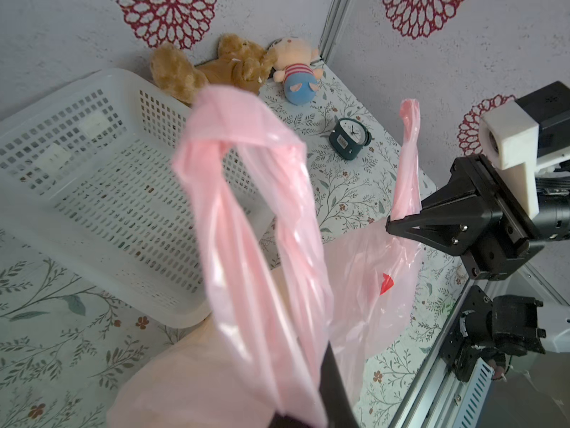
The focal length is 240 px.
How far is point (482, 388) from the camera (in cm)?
48.1
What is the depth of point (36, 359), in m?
0.306
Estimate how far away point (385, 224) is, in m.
0.252
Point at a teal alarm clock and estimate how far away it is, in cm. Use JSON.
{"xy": [350, 136], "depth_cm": 57.4}
